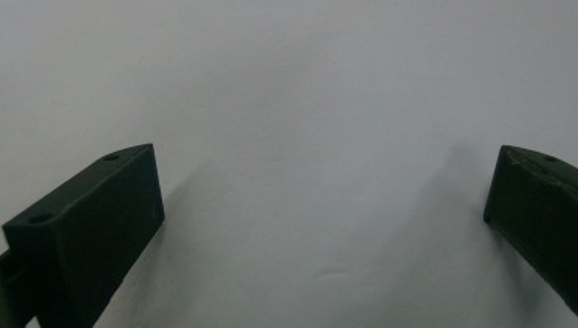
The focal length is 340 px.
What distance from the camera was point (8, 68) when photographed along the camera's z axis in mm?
128

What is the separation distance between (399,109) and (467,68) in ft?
0.10

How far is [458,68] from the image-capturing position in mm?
119

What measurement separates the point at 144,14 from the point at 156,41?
1.6cm

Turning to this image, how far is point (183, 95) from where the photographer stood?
119 millimetres

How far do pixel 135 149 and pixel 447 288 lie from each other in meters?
0.09

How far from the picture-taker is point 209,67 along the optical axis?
12.4 centimetres

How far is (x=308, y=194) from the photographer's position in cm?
10.2

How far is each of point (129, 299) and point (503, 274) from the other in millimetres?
102

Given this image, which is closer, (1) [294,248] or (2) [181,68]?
(1) [294,248]

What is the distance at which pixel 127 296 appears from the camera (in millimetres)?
92

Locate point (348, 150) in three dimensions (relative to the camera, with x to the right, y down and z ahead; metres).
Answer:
(0.019, -0.004, 0.107)

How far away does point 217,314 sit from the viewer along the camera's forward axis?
0.09 m

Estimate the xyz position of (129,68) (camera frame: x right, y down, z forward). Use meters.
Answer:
(-0.058, -0.035, 0.125)

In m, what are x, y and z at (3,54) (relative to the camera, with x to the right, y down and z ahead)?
(-0.107, -0.041, 0.130)

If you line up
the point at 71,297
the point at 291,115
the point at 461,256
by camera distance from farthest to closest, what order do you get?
the point at 291,115, the point at 461,256, the point at 71,297

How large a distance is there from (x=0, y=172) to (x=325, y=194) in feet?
0.34

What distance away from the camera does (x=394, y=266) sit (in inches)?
3.59

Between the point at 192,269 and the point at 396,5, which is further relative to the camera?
the point at 396,5

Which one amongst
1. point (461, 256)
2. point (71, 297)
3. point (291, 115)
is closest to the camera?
point (71, 297)

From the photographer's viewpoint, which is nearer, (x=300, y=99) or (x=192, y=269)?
(x=192, y=269)

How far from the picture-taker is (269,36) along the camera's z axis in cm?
12.9

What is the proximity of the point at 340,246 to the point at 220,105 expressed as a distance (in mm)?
62
